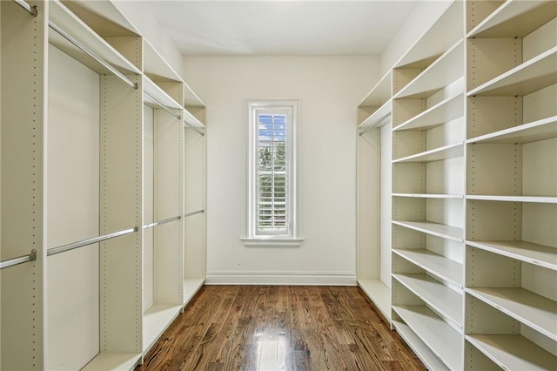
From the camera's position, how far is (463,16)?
64.9 inches

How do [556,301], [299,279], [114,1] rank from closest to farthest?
[556,301], [114,1], [299,279]

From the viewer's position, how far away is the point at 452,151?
1.96 meters

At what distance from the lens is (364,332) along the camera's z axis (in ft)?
8.21

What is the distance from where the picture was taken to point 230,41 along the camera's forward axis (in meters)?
3.39

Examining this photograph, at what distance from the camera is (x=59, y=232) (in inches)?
68.2

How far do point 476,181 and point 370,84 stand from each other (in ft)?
8.36

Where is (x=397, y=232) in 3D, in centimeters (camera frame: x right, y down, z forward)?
(106, 42, 268)

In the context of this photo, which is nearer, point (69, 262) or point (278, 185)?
point (69, 262)

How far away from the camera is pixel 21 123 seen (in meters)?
1.19

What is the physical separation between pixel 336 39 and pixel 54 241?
319cm

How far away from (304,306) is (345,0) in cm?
292

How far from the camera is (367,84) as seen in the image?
3.76 meters

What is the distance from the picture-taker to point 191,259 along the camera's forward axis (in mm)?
3750

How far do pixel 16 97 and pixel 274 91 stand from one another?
9.51 feet

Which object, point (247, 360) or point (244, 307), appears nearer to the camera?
point (247, 360)

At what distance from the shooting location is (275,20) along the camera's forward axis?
299cm

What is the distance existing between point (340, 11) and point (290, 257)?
9.01 feet

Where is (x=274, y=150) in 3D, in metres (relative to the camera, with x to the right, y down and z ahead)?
(-0.05, -0.45, 3.85)

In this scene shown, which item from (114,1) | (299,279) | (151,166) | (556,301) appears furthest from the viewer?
(299,279)

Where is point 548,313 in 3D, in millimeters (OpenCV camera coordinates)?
(1141, 539, 1269)

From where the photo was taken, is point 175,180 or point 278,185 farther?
point 278,185

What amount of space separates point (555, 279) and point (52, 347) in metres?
2.62
